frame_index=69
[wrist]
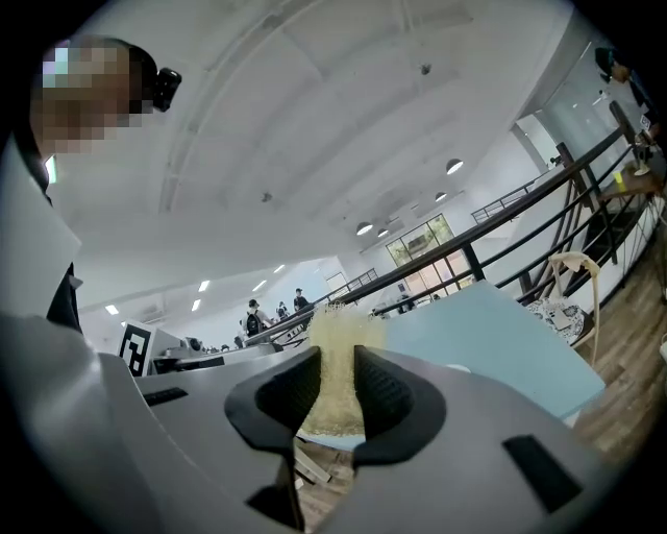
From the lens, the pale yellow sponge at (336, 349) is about 0.3 feet away.
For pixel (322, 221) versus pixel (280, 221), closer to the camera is pixel (280, 221).
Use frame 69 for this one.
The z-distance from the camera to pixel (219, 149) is 5.8 feet.
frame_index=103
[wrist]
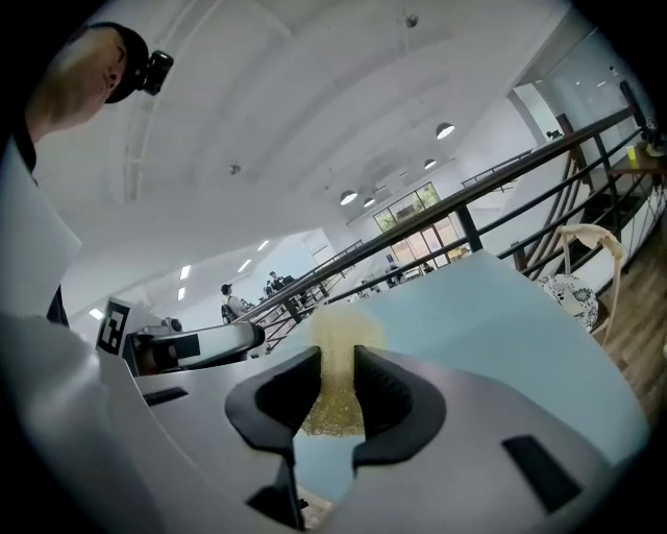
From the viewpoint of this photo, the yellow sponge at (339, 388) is 0.3 feet away.
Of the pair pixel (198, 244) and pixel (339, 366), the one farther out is pixel (198, 244).
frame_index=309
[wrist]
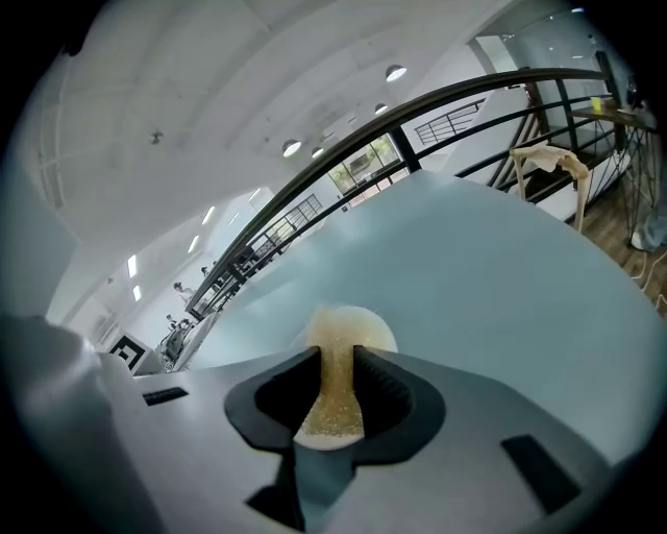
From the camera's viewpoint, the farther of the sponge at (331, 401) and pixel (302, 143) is pixel (302, 143).
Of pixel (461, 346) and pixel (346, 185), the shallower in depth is pixel (461, 346).
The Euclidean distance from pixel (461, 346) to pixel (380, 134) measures 2.7 feet.
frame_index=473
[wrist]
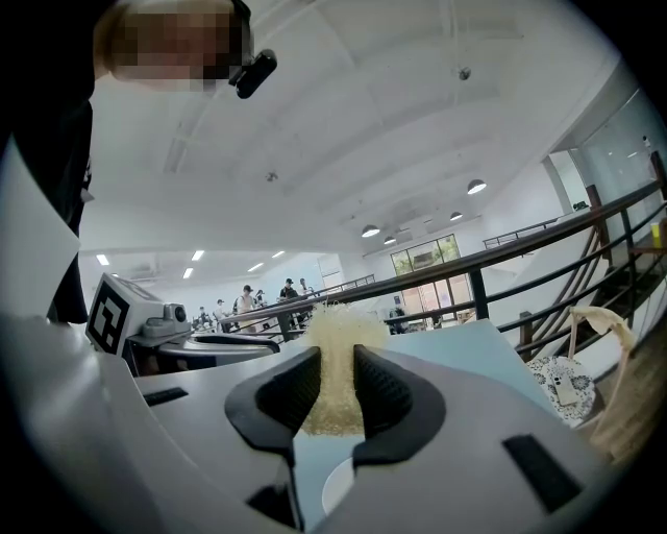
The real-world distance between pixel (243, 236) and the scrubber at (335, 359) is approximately 11.2 feet.
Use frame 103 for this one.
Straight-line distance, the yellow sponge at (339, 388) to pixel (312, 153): 14.8 feet.
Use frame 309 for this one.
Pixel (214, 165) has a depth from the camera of 8.4 feet.
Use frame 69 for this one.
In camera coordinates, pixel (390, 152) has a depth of 12.0 feet.
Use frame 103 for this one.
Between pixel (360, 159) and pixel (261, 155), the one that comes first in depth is pixel (261, 155).
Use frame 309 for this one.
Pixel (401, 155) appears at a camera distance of 2.0 feet.
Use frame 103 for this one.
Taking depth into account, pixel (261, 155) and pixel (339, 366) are 12.7 feet apart.
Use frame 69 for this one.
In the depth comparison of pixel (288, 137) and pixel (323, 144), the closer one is pixel (288, 137).
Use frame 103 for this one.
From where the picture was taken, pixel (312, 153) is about 11.3 feet away.
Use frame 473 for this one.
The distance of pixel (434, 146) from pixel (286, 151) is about 11.6 feet.
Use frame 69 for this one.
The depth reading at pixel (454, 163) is 10.1 feet.
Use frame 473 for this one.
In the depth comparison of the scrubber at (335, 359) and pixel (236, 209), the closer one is the scrubber at (335, 359).
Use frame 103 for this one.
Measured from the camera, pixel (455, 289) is 1.6 feet away.
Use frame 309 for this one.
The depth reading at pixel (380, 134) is 1.8 feet.
